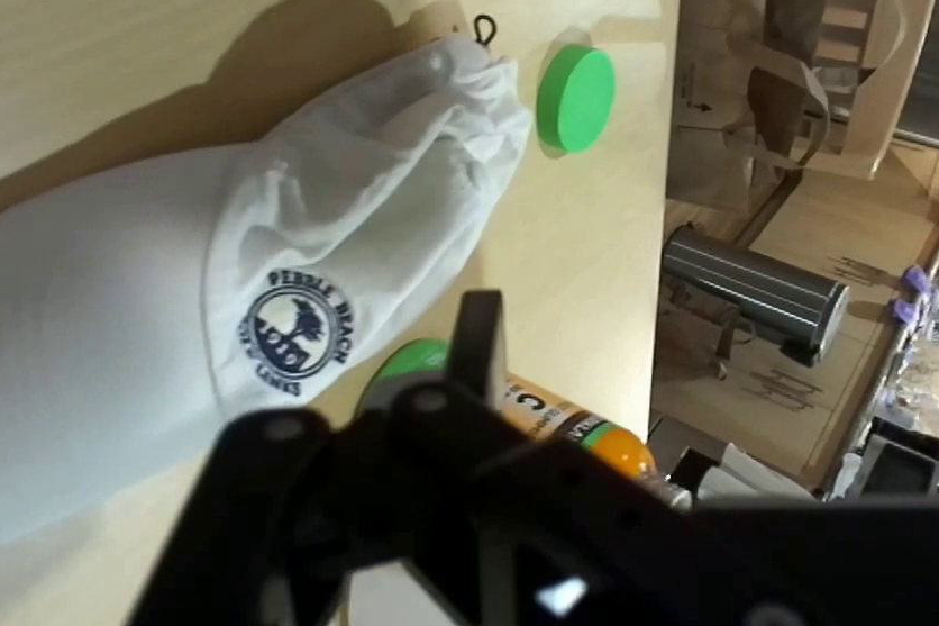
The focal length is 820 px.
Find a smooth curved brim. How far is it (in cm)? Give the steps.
Pixel: (67, 319)
Opposite edges: (50, 193), (157, 471)
Size in the image = sqrt((157 - 50)**2 + (471 - 193)**2) = 298 px
Actual size ~ 10.1 cm
Distance from the camera = focal length * actual size / size in the image = 820 * 10.1 / 298 = 27.8 cm
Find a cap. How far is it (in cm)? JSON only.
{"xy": [216, 273], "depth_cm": 28.4}
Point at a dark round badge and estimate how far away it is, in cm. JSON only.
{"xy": [294, 333], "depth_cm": 31.6}
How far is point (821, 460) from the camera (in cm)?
278.7
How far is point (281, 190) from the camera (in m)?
0.31
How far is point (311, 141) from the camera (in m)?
0.33
